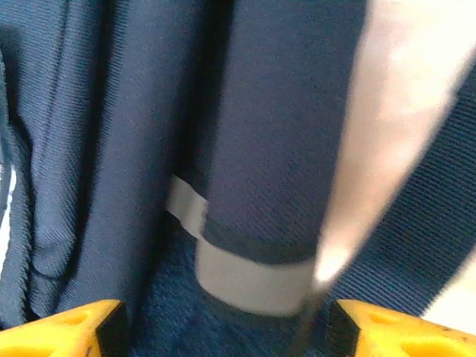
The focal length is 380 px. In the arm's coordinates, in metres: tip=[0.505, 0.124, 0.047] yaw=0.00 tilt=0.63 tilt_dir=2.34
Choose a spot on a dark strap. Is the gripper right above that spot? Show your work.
Dark strap: at (455, 182)
Going straight down, the gripper lands at: (228, 318)
Gap right in the picture ≈ 0.052 m
Gap up in the picture ≈ 0.034 m
Picture right, in the arm's axes = (cos(yaw), sin(yaw)) = (cos(0.00), sin(0.00)) = (1.000, 0.000)
Picture up, in the arm's axes = (-sin(yaw), cos(yaw)) = (0.000, 1.000)
Move = gap right × picture right + gap up × picture up = 0.052 × (1.000, 0.000) + 0.034 × (0.000, 1.000) = (0.052, 0.034) m
Target = tip + move = (0.505, 0.124) + (0.052, 0.034) = (0.557, 0.158) m
Length of the move = √(0.052² + 0.034²) = 0.062 m
Lined up (within 0.02 m)? 0.062 ≥ 0.02, so no
